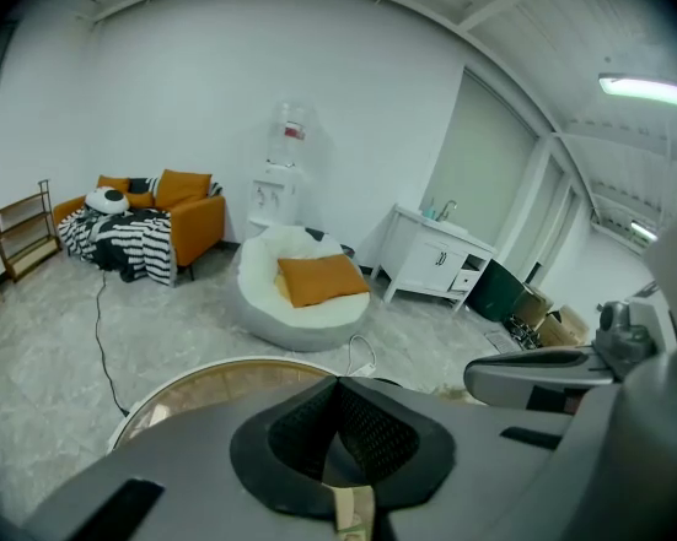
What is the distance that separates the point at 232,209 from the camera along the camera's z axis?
150.3 cm

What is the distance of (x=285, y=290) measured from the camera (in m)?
1.03

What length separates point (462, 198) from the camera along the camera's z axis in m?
1.76

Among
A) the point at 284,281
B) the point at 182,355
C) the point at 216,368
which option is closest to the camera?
the point at 216,368

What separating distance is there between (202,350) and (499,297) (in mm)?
2670

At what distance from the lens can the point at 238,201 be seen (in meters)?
1.48

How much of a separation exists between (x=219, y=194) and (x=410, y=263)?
1.73 m

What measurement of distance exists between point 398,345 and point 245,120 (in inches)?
80.85

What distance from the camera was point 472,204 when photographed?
181.1 centimetres

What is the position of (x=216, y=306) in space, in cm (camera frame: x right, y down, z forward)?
(-76.0, 21.4, 102.1)

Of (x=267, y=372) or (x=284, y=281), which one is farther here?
(x=284, y=281)

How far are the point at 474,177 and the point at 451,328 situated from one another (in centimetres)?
162.2

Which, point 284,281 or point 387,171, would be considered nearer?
point 284,281

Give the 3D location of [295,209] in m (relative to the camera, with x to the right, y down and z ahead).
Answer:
(-0.329, -0.478, 1.389)

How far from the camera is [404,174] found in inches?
60.84

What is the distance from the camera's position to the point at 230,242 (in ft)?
5.38

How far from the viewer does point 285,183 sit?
1.16 m

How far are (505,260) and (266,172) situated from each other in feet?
10.62

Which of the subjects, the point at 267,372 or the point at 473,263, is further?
the point at 473,263

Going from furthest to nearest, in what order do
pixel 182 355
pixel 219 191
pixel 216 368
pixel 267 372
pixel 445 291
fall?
1. pixel 445 291
2. pixel 219 191
3. pixel 182 355
4. pixel 267 372
5. pixel 216 368

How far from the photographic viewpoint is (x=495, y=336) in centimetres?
156.0

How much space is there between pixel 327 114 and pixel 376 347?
1.76 meters

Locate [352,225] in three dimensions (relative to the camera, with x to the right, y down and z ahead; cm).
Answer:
(12.6, -42.6, 171.6)
